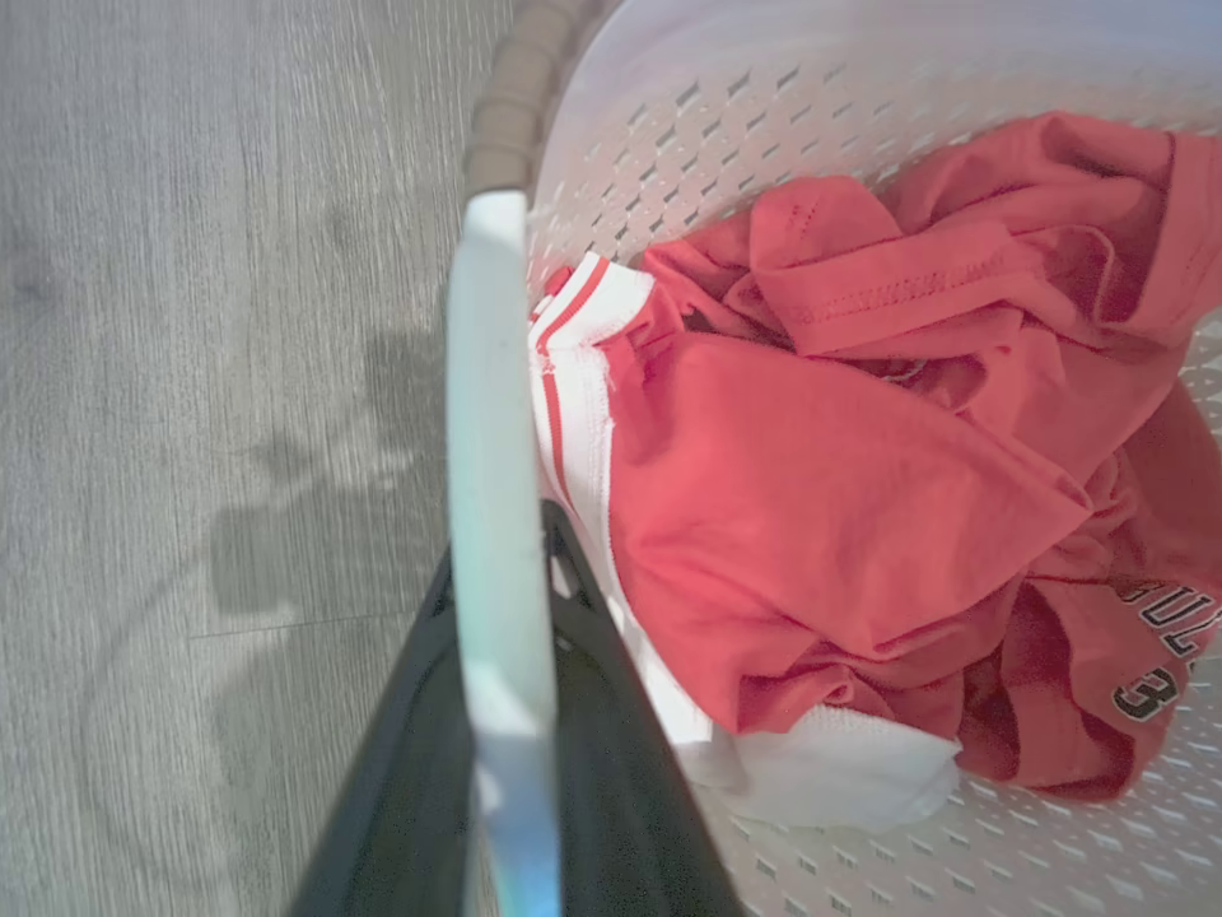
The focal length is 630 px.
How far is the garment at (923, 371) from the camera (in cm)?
18.5
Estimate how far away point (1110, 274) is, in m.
0.169
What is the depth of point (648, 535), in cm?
16.8
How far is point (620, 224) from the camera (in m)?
0.172
